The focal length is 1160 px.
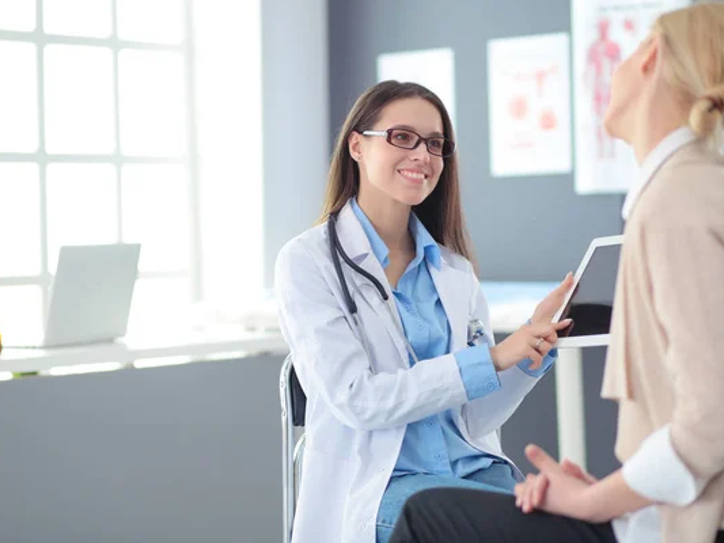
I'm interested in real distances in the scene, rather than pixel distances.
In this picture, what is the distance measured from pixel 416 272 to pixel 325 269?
0.23 m

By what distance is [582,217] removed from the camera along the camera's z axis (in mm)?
4883

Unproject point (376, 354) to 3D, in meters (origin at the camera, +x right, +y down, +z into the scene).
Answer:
(0.03, 0.15, 2.14)

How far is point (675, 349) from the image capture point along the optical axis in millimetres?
1273

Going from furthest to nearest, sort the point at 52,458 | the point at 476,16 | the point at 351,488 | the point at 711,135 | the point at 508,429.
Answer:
the point at 476,16 → the point at 508,429 → the point at 52,458 → the point at 351,488 → the point at 711,135

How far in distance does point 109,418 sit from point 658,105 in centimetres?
208

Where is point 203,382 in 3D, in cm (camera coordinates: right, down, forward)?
(-45, 32, 331)

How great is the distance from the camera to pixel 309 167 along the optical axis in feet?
18.2

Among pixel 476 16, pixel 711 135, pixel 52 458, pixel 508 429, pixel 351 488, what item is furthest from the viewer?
pixel 476 16

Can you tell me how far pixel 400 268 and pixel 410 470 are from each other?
44cm

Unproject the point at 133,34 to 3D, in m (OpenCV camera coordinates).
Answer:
(-1.02, -1.06, 5.20)

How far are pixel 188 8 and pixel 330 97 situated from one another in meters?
0.80

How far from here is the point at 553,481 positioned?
148cm

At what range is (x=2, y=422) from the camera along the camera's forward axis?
288 centimetres

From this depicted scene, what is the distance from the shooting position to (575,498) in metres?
1.44

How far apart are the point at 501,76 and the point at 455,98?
0.24m

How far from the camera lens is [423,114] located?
91.9 inches

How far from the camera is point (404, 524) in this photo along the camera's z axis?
5.11 ft

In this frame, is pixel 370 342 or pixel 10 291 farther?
pixel 10 291

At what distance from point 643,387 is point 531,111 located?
383cm

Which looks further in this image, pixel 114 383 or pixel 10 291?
pixel 10 291

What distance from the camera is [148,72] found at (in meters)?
5.26

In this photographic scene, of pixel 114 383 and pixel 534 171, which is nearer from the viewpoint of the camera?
pixel 114 383
